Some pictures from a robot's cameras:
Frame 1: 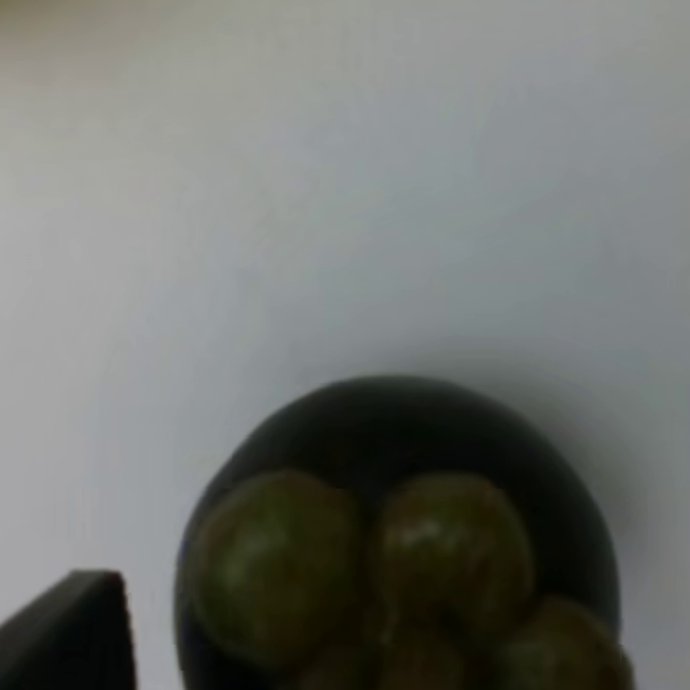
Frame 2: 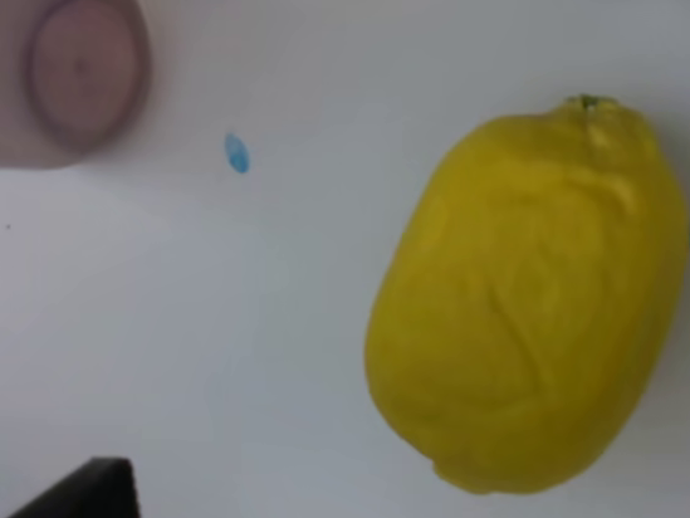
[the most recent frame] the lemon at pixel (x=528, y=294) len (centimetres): 8.7
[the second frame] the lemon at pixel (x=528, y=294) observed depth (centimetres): 14.6
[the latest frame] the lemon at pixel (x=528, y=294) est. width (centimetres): 5.9
